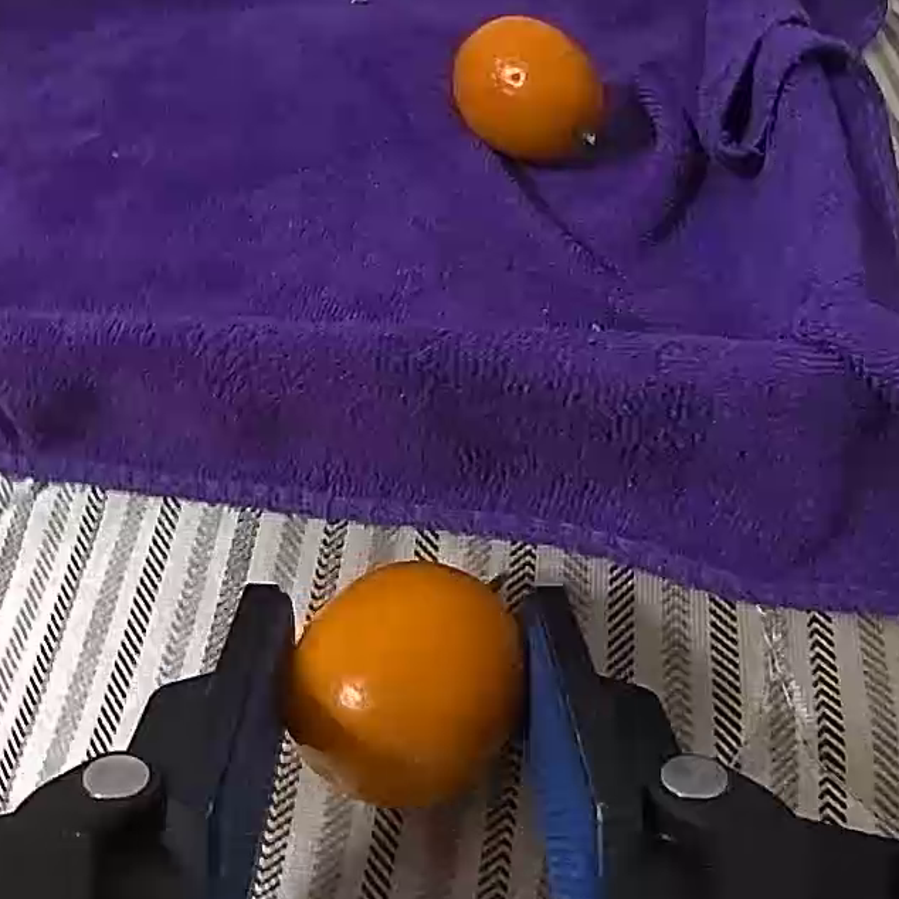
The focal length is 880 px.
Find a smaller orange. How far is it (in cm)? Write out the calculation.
Pixel: (406, 681)
Edge pixels: (289, 684), (523, 684)
Apparent size = 523 - 289 = 234 px
Actual size ≈ 2.8 cm
Depth = focal length · actual size / apparent size = 880 · 2.8 / 234 = 10.5 cm
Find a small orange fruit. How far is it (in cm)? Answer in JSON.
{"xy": [526, 88], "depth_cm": 17.7}
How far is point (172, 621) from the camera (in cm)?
13.9
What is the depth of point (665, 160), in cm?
18.0
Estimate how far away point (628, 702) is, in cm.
8.9
